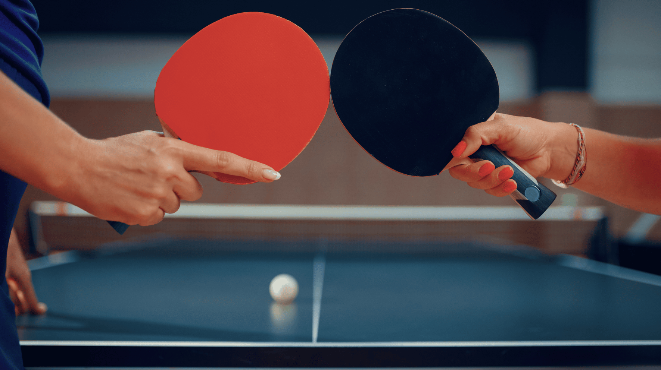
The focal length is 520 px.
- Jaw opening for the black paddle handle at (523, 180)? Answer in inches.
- 1.0 inches
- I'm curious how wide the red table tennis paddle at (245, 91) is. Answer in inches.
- 5.3 inches
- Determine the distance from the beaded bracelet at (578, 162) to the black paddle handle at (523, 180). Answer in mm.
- 100 millimeters
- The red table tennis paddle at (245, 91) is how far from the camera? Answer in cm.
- 43.0 centimeters
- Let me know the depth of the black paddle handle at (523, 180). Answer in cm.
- 44.7 centimeters
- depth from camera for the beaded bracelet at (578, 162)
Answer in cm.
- 50.8 centimeters
